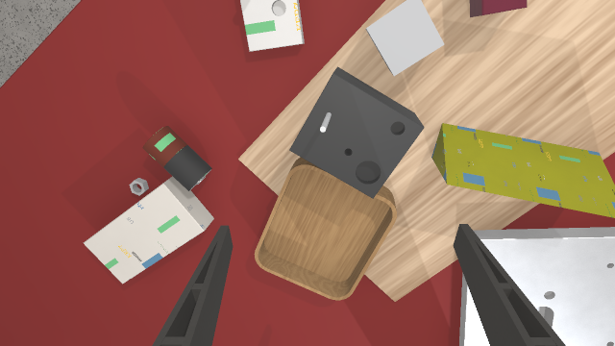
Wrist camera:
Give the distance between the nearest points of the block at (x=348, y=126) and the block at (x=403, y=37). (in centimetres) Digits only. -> 2.0
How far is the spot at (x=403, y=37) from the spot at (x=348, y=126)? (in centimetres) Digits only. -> 7.7
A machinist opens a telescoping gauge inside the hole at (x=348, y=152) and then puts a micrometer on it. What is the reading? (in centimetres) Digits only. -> 0.6
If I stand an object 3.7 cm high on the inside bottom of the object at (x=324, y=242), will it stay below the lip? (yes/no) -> No.
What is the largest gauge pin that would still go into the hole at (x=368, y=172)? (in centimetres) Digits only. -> 2.1
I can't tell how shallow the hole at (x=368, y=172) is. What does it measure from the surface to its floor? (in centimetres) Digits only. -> 0.7
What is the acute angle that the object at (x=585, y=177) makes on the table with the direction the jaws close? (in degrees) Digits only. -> 10
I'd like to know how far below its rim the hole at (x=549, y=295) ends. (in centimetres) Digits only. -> 0.6
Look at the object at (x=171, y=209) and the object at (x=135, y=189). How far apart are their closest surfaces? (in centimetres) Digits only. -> 0.4
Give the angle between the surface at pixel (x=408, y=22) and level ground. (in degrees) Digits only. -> 0
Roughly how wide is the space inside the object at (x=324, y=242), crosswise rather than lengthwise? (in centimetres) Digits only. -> 10.3
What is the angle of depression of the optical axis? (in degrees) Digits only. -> 68
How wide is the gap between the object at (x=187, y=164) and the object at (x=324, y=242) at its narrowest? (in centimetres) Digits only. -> 7.4
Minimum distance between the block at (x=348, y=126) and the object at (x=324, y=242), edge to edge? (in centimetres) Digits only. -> 0.5
